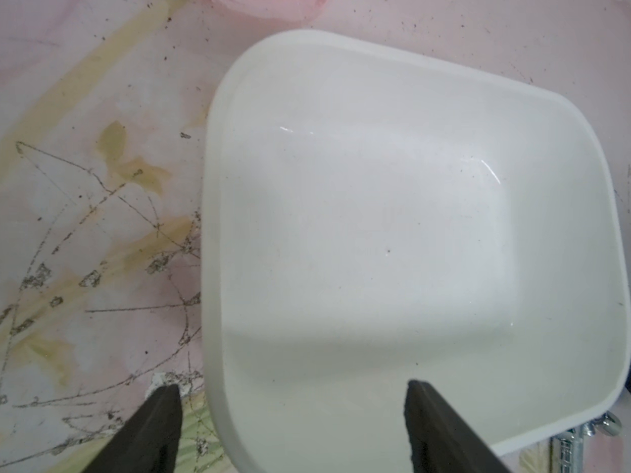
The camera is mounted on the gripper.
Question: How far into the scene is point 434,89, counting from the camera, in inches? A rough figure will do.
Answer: Somewhere near 8 in.

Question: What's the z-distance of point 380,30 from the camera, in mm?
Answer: Somewhere near 235 mm.

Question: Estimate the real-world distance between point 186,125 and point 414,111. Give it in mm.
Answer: approx 133 mm

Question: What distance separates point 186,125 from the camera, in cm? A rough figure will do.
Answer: About 17 cm from the camera.

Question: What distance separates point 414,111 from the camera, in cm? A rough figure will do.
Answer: 21 cm from the camera.

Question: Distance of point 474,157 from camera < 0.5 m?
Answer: Yes

